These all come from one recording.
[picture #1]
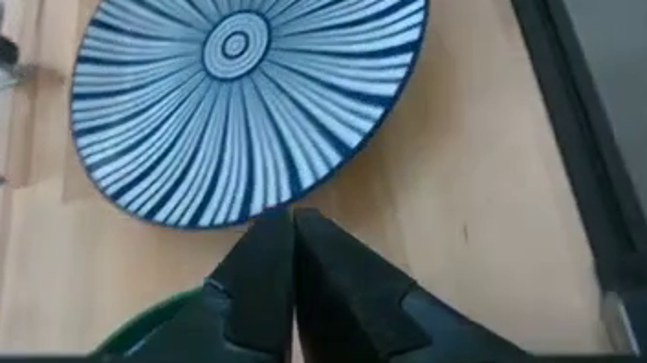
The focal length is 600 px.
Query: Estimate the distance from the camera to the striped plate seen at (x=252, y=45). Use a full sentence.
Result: The striped plate seen at (x=252, y=45) sits 12.3 in from the camera.
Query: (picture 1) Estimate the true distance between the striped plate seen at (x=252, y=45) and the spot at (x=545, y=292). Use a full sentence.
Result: Measured point to point, the striped plate seen at (x=252, y=45) and the spot at (x=545, y=292) are 7.1 in apart.
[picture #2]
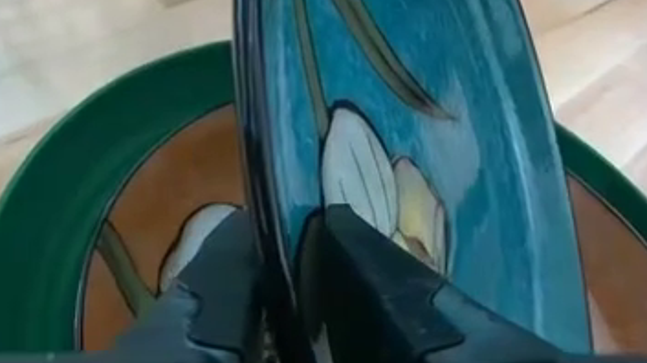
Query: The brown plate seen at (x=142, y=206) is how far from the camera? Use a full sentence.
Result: From the look of it, the brown plate seen at (x=142, y=206) is 8.0 in from the camera.
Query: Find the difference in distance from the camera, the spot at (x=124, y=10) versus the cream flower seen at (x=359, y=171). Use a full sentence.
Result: Subtracting the depth of the cream flower seen at (x=359, y=171) from that of the spot at (x=124, y=10) gives 6.8 in.
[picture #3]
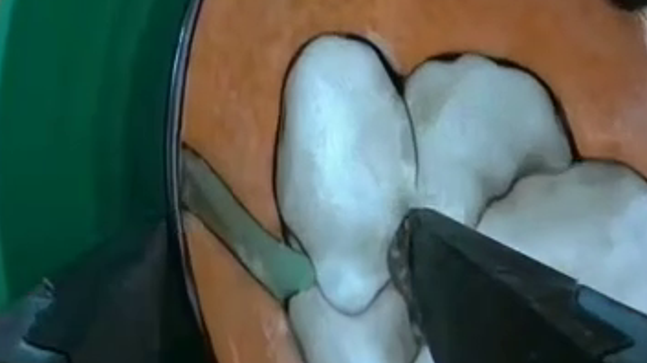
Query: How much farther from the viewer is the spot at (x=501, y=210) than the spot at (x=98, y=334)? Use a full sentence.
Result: The offset in depth of the spot at (x=501, y=210) relative to the spot at (x=98, y=334) is 3.7 in.
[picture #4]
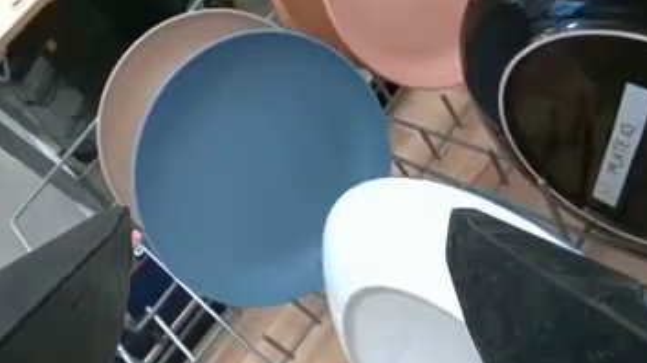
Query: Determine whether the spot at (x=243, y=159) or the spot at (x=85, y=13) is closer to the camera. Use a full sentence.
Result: When the spot at (x=243, y=159) and the spot at (x=85, y=13) are compared by distance to the camera, the closer is the spot at (x=243, y=159).
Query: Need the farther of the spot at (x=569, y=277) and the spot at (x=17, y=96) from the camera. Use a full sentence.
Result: Of the spot at (x=569, y=277) and the spot at (x=17, y=96), the more distant from the viewpoint is the spot at (x=17, y=96).
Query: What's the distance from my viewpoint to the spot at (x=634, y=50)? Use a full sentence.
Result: Measured from the camera, the spot at (x=634, y=50) is 10.3 in away.
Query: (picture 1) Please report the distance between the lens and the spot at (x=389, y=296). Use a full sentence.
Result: The estimated depth of the spot at (x=389, y=296) from the camera is 2.9 in.
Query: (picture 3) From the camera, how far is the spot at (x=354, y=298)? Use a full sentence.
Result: Along the camera's viewing axis, the spot at (x=354, y=298) is 5.3 in out.
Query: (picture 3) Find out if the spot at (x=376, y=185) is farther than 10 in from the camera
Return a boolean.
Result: false
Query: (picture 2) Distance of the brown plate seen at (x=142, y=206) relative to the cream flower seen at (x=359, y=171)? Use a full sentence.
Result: The real-world distance between the cream flower seen at (x=359, y=171) and the brown plate seen at (x=142, y=206) is approximately 4.1 in.
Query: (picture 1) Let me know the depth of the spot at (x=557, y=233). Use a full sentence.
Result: The spot at (x=557, y=233) sits 9.8 in from the camera.
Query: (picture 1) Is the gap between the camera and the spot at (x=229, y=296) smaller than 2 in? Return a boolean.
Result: false
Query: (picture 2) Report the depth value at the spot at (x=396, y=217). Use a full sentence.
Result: Seen from the camera, the spot at (x=396, y=217) lies at a depth of 5.5 in.
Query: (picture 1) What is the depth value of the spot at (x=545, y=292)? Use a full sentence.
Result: The spot at (x=545, y=292) has a depth from the camera of 9.6 in.
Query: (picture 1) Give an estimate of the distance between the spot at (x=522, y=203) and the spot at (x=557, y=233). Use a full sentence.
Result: Between the spot at (x=522, y=203) and the spot at (x=557, y=233), the distance is 0.7 in.
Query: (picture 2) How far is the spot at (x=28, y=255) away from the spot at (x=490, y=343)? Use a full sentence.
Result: A string stretched from the spot at (x=28, y=255) to the spot at (x=490, y=343) would measure 6.0 in.
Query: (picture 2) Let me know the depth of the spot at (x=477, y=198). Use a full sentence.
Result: In camera coordinates, the spot at (x=477, y=198) has a depth of 6.8 in.
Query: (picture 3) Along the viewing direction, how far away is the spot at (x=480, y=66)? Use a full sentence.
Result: The photo places the spot at (x=480, y=66) at a depth of 6.5 in.
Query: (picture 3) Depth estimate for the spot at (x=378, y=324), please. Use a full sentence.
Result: The spot at (x=378, y=324) sits 5.3 in from the camera.
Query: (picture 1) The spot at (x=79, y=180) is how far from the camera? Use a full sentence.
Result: Along the camera's viewing axis, the spot at (x=79, y=180) is 13.9 in out.
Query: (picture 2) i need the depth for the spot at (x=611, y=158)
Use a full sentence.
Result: Seen from the camera, the spot at (x=611, y=158) lies at a depth of 12.1 in.
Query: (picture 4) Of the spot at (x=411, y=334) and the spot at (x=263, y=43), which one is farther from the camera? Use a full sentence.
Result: Depth comparison of the spot at (x=263, y=43) and the spot at (x=411, y=334): the farther is the spot at (x=263, y=43).
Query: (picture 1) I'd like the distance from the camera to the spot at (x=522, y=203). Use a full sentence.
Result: Seen from the camera, the spot at (x=522, y=203) lies at a depth of 10.1 in.
